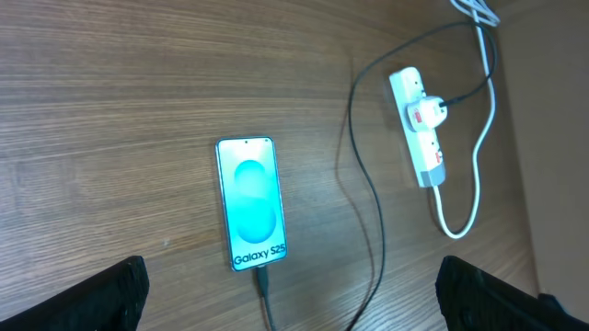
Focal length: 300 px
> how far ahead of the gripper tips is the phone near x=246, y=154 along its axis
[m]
0.238 m
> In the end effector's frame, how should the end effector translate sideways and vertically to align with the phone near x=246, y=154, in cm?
5.5 cm left, 6.5 cm down
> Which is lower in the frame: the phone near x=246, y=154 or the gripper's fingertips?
the gripper's fingertips
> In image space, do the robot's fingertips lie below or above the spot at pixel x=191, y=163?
below
